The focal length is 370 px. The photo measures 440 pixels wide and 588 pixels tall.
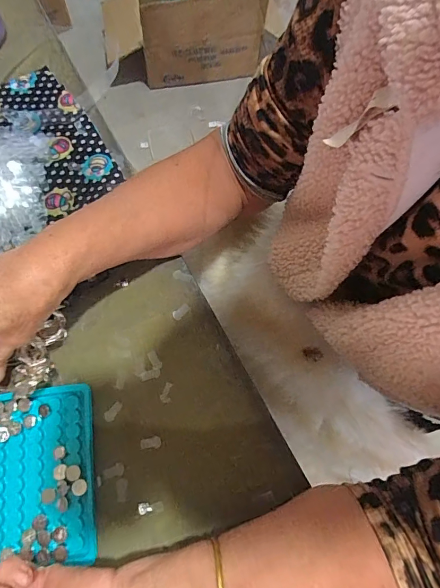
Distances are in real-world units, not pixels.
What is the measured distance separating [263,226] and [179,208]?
139 millimetres

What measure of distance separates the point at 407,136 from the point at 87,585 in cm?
32.0

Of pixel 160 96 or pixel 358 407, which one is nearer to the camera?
pixel 358 407

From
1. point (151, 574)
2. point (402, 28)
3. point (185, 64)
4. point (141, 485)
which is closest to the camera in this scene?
point (402, 28)

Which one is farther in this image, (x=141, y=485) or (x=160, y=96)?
(x=160, y=96)

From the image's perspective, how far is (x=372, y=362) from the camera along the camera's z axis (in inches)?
11.67

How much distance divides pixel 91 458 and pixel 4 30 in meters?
0.485

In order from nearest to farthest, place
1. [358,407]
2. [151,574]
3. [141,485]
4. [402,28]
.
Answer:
[402,28] < [151,574] < [141,485] < [358,407]

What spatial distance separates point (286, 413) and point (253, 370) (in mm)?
57

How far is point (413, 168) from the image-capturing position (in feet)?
0.690

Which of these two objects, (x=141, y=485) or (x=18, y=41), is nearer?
(x=141, y=485)

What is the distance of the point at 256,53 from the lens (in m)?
1.230

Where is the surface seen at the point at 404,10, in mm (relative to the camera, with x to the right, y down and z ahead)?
(85, -132, 173)

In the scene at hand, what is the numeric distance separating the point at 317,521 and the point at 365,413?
0.156m

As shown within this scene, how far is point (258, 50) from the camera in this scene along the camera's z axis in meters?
1.215

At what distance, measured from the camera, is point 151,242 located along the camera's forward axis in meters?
0.316

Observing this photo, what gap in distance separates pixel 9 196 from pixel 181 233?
186mm

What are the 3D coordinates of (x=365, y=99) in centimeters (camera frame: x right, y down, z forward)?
(8.8, -11.8, 22.7)

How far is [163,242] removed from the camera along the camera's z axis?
324mm

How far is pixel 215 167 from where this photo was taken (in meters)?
0.346

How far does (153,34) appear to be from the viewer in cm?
104.2

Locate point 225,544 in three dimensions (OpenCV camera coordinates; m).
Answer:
(0.003, 0.164, 0.256)

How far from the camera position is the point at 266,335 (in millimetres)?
423
